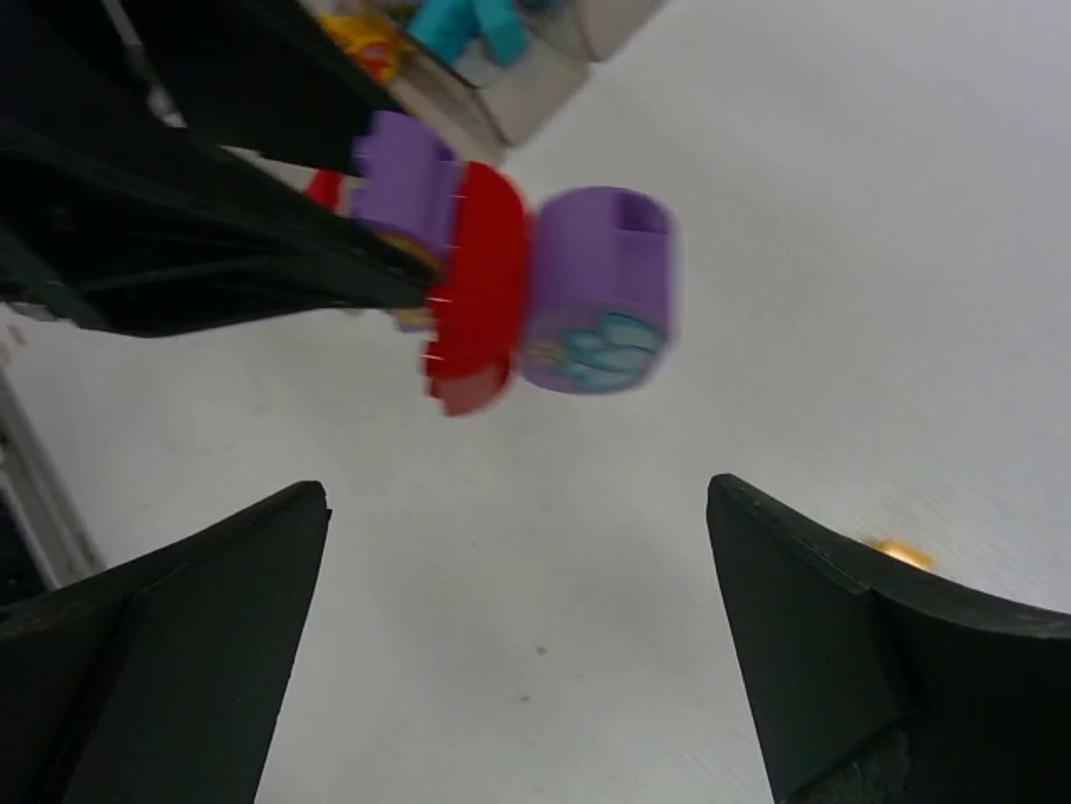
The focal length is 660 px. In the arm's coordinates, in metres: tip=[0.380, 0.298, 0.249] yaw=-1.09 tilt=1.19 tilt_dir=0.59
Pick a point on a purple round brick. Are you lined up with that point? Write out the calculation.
Purple round brick: pixel (599, 285)
Where the gripper would land if it went straight down: (647, 560)
Error right in the image: about 0.023 m (as if seen from straight overhead; perspective puts the point's pixel left of the landing spot)
Error up in the image: about 0.043 m
Image right, in the arm's axes = (cos(yaw), sin(yaw)) = (cos(-1.09), sin(-1.09)) = (0.462, -0.887)
Image up, in the arm's axes = (-sin(yaw), cos(yaw)) = (0.887, 0.462)
Move = error right * image right + error up * image up = 0.023 * (0.462, -0.887) + 0.043 * (0.887, 0.462) = (0.049, -0.001) m
Goal = tip + move = (0.380, 0.298) + (0.049, -0.001) = (0.429, 0.297) m
Distance to move = sqrt(0.049^2 + (-0.001)^2) = 0.049 m
Lined up (within 0.02 m)? 0.049 >= 0.02, so no
